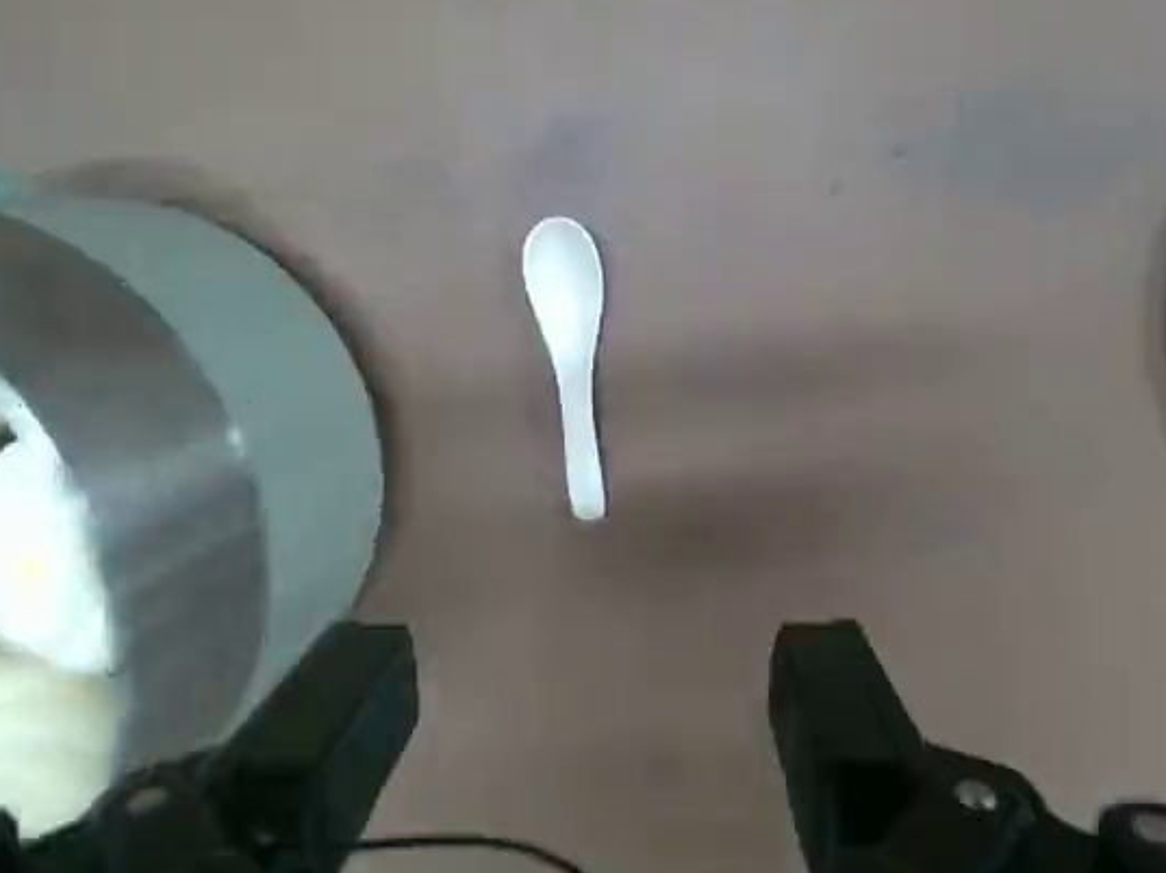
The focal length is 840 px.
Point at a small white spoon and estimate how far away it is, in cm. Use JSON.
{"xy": [569, 359], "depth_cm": 39.9}
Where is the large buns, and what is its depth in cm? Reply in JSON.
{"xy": [16, 565], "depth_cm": 23.3}
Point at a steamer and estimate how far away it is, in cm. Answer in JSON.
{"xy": [279, 413], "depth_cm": 30.9}
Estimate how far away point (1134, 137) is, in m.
0.386
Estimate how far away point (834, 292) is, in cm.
39.8
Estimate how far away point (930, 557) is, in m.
0.418
